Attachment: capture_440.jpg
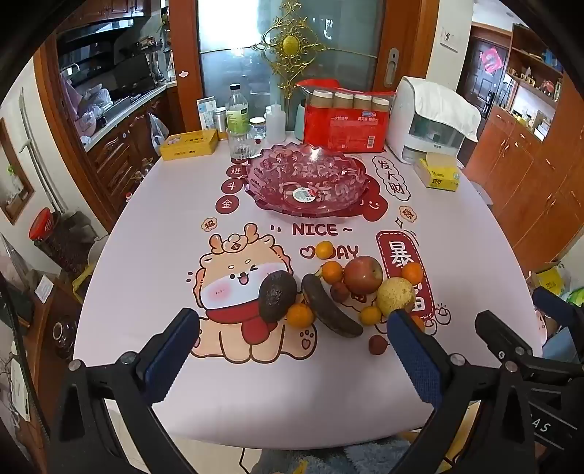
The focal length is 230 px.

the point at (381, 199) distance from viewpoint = 524 mm
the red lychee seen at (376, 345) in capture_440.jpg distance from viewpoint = 296 mm
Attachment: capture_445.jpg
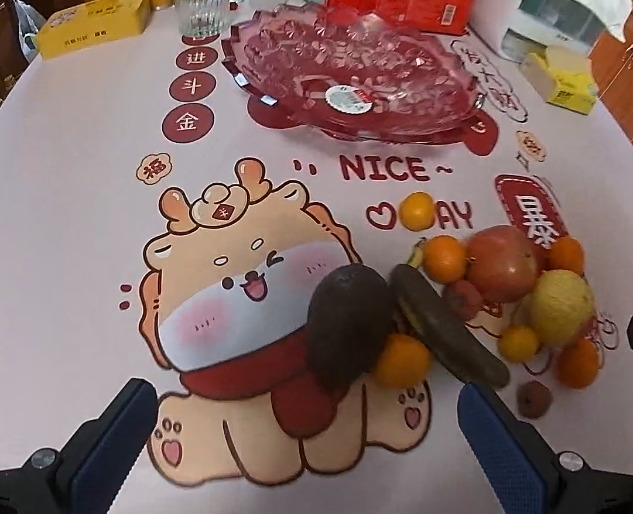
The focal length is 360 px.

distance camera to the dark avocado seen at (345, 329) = 215 mm
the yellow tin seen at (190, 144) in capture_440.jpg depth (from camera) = 588 mm
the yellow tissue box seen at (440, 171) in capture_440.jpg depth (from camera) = 549 mm
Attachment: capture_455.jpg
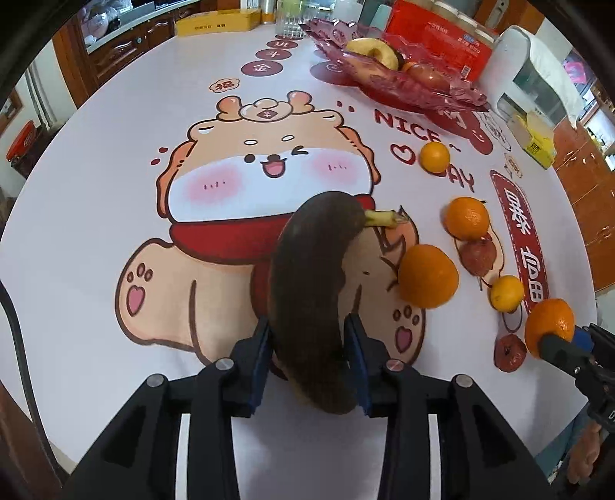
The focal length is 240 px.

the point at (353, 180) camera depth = 175 mm
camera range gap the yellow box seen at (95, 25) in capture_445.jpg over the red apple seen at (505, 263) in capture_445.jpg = 124 mm
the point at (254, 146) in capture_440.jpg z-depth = 636 mm
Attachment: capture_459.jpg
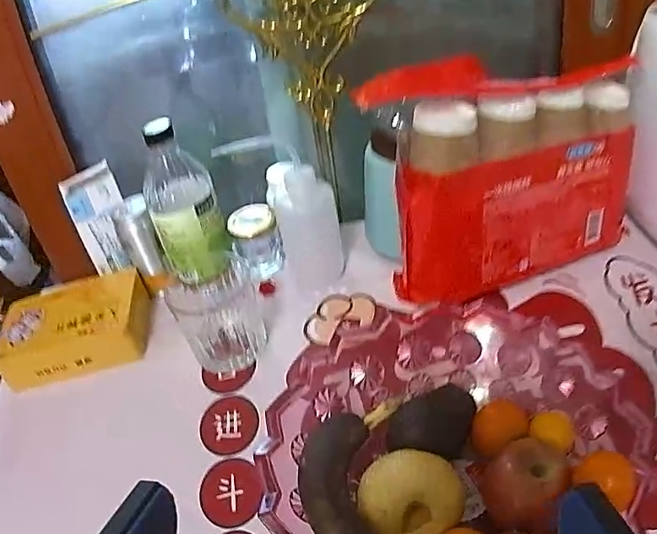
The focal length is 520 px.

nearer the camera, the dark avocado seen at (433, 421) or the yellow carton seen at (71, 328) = The dark avocado
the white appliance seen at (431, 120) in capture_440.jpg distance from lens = 504 mm
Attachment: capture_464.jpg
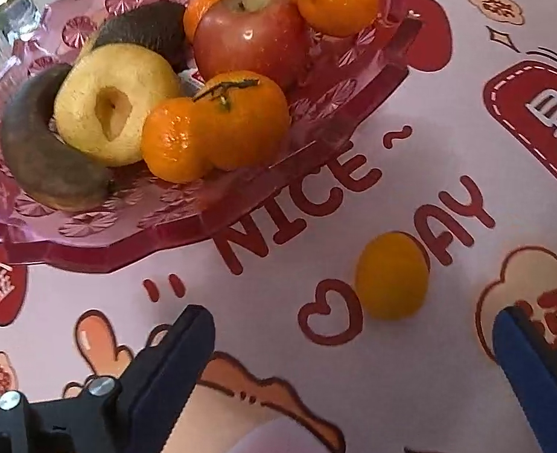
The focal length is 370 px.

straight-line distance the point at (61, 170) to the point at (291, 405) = 150 mm
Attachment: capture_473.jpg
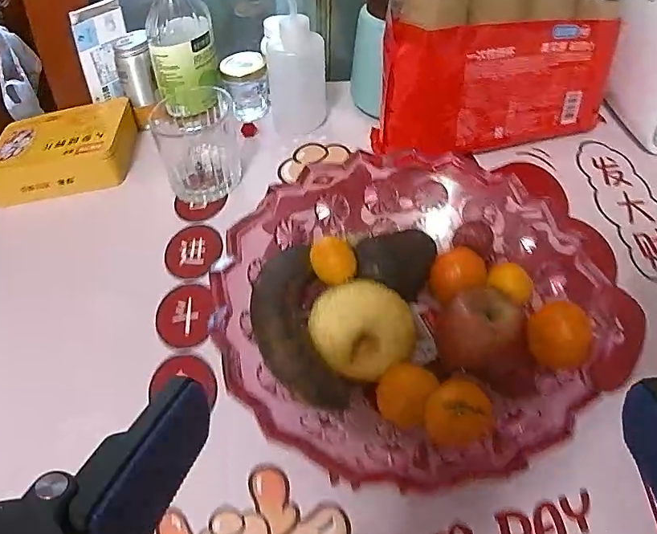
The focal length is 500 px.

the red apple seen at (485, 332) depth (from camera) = 302 mm
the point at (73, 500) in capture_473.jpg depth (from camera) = 74 mm
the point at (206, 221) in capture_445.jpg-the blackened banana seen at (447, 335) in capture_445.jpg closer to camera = The blackened banana seen at (447, 335) in capture_445.jpg
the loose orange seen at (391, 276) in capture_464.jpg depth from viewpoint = 138 mm
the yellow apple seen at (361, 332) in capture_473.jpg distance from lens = 310 mm
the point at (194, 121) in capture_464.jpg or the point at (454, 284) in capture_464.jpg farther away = The point at (454, 284) in capture_464.jpg
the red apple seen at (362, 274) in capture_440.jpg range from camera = 341 mm
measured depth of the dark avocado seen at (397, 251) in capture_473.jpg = 358 mm
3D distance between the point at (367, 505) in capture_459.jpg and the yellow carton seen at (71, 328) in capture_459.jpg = 365 mm
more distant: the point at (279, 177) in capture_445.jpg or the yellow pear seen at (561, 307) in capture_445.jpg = The point at (279, 177) in capture_445.jpg
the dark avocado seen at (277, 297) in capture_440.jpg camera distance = 316 mm
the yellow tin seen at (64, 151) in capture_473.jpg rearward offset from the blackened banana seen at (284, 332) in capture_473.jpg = 156 mm
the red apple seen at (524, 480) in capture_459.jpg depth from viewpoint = 296 mm
